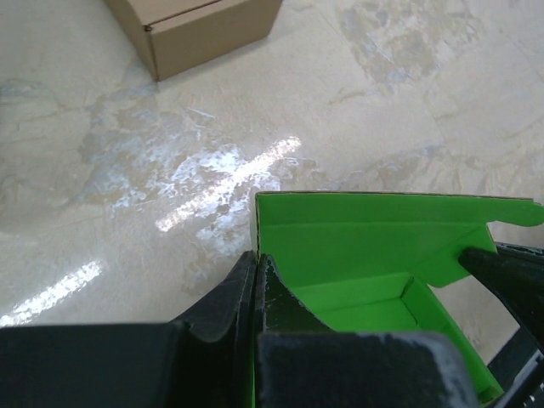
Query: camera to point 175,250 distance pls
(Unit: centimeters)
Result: 21.0cm
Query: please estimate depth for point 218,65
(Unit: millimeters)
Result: 235mm
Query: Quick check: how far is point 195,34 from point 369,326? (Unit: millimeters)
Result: 207mm
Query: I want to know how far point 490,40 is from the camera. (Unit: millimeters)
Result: 307mm
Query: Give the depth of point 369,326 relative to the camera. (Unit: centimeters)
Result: 20.8cm
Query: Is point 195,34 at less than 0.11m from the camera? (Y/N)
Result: N
